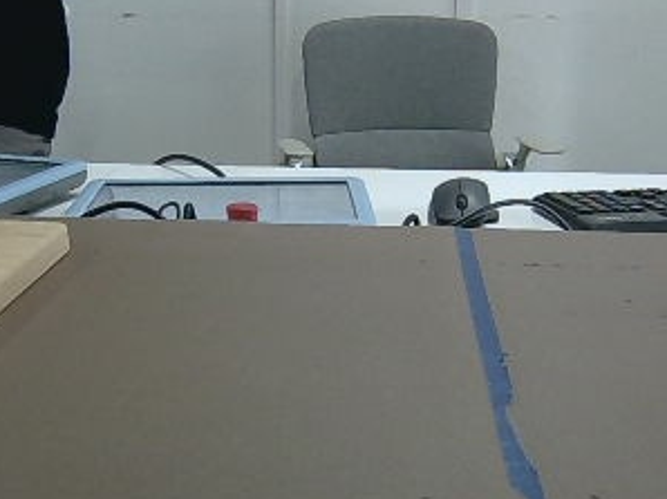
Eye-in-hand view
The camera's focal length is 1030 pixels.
How far is the spot at <314, 88> from the spot at <278, 381> in centimeters? Tell me briefly.
It's about 192.5 cm.

depth from camera for the spot at <314, 88>
[centimeters] Tell me briefly.
Looks like 230.7 cm.

Who is nearer to the camera, the spot at <417, 108> or the spot at <14, 307>? Tell me briefly.
The spot at <14, 307> is closest.

What's the z-distance of the spot at <278, 381> from the camera in centimeters? Tell me briefly.
42.6 cm or so.

